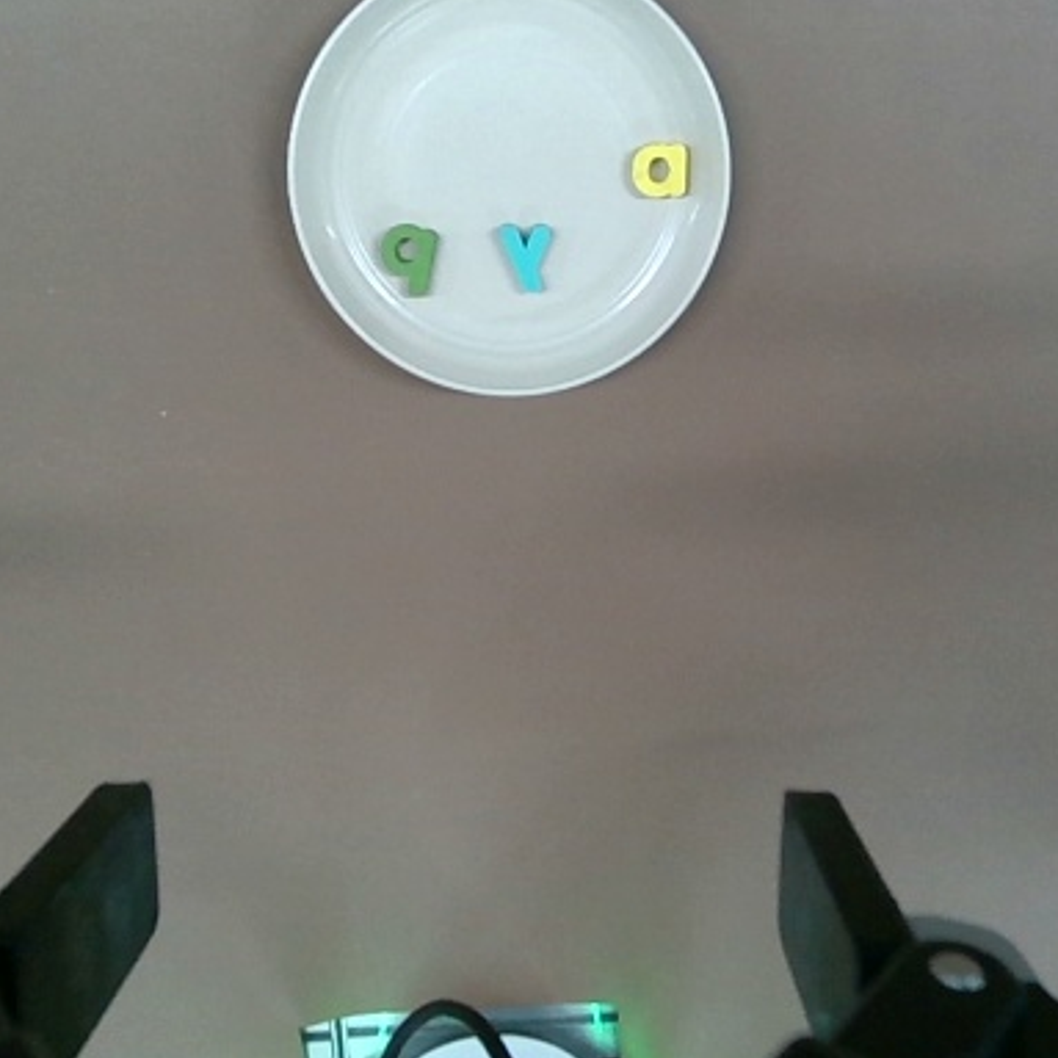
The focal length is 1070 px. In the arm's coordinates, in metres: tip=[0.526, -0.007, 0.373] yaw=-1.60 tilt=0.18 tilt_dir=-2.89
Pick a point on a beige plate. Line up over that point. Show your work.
Beige plate: pixel (490, 51)
Where the gripper would land: (476, 330)
Offset right in the image ≈ 0.010 m
Offset up in the image ≈ 0.127 m
Image right, in the arm's axes = (cos(yaw), sin(yaw)) = (cos(-1.60), sin(-1.60)) = (-0.029, -1.000)
Image up, in the arm's axes = (-sin(yaw), cos(yaw)) = (1.000, -0.029)
Move = offset right * image right + offset up * image up = 0.010 * (-0.029, -1.000) + 0.127 * (1.000, -0.029) = (0.127, -0.014) m
Goal = tip + move = (0.526, -0.007) + (0.127, -0.014) = (0.653, -0.021) m
Distance to move = sqrt(0.127^2 + (-0.014)^2) = 0.128 m
Lined up before the move (within 0.02 m)? 0.128 >= 0.02, so no
